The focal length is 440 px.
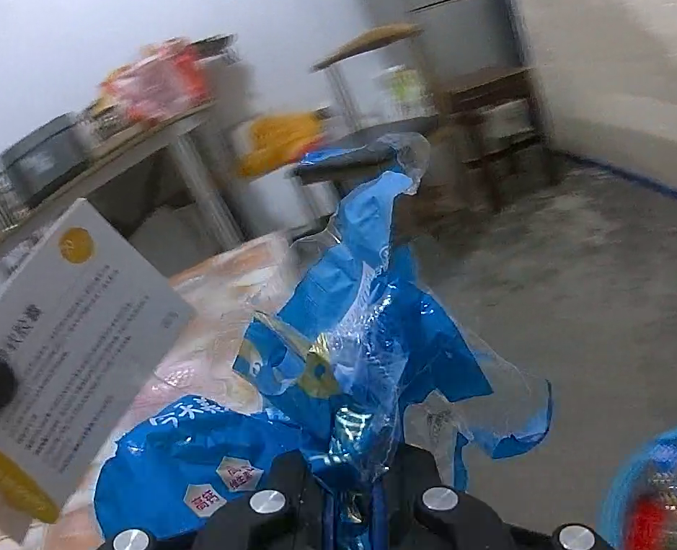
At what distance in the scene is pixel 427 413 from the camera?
0.110 m

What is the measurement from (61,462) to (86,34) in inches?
100.30

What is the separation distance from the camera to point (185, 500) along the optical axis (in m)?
0.095

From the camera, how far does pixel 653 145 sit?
1113 millimetres

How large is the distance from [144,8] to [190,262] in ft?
4.808

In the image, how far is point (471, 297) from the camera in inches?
45.77

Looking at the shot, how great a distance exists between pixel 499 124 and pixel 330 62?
1.957 ft

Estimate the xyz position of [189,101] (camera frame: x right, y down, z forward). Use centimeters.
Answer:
(-41.6, -48.8, 112.8)

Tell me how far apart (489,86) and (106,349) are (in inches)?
56.02

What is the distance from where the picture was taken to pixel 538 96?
1.328 meters

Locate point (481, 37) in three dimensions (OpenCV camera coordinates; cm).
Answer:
(61.2, -104.9, 167.6)

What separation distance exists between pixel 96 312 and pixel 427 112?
5.867 feet

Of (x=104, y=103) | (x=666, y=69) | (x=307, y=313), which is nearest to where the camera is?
(x=307, y=313)

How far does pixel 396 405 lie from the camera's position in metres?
0.093

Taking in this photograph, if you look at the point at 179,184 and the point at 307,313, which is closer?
the point at 307,313

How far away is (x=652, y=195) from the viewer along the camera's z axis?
1162 millimetres

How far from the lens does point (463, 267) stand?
1.299 m

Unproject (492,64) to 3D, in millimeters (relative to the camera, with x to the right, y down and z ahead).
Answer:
(672, -948, 1738)

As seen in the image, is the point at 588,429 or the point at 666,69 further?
the point at 666,69

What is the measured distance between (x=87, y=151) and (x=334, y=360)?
51.23 inches

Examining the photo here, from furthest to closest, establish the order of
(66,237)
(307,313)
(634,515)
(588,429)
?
(588,429), (634,515), (66,237), (307,313)

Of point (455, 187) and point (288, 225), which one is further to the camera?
point (288, 225)

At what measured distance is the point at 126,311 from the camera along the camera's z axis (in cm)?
15.7
